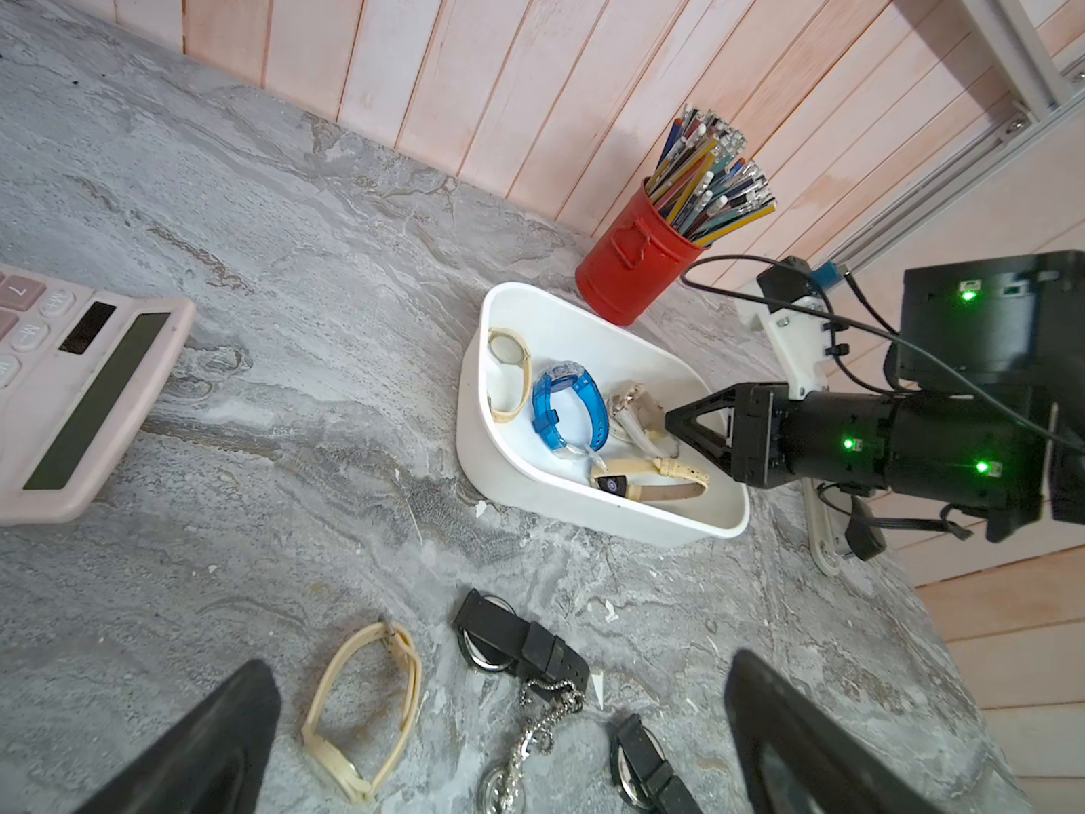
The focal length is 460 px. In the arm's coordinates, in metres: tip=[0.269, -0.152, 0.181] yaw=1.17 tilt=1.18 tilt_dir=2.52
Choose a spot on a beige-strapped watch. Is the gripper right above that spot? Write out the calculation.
Beige-strapped watch: pixel (329, 756)
Spot straight below the gripper: (329, 737)
Offset right in the image ~ -0.004 m
Offset up in the image ~ -0.007 m
Image right, in the arm's axes = (cos(yaw), sin(yaw)) = (cos(1.17), sin(1.17)) = (0.390, 0.921)
Image up, in the arm's axes = (-sin(yaw), cos(yaw)) = (-0.921, 0.390)
Move = offset right * image right + offset up * image up = -0.004 * (0.390, 0.921) + (-0.007) * (-0.921, 0.390) = (0.005, -0.006) m
Goal = tip + move = (0.269, -0.152) + (0.005, -0.006) = (0.274, -0.158) m
Distance to move = sqrt(0.005**2 + (-0.006)**2) = 0.008 m
Lined up (within 0.02 m)? 0.008 < 0.02, so yes
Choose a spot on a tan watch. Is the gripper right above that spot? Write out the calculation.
Tan watch: pixel (618, 464)
Spot straight below the gripper: (329, 737)
Offset right in the image ~ 0.178 m
Offset up in the image ~ 0.173 m
Image right, in the arm's axes = (cos(yaw), sin(yaw)) = (cos(1.17), sin(1.17)) = (0.390, 0.921)
Image up, in the arm's axes = (-sin(yaw), cos(yaw)) = (-0.921, 0.390)
Move = offset right * image right + offset up * image up = 0.178 * (0.390, 0.921) + 0.173 * (-0.921, 0.390) = (-0.090, 0.231) m
Goal = tip + move = (0.269, -0.152) + (-0.090, 0.231) = (0.179, 0.079) m
Distance to move = sqrt((-0.090)**2 + 0.231**2) = 0.248 m
Lined up (within 0.02 m)? 0.248 >= 0.02, so no
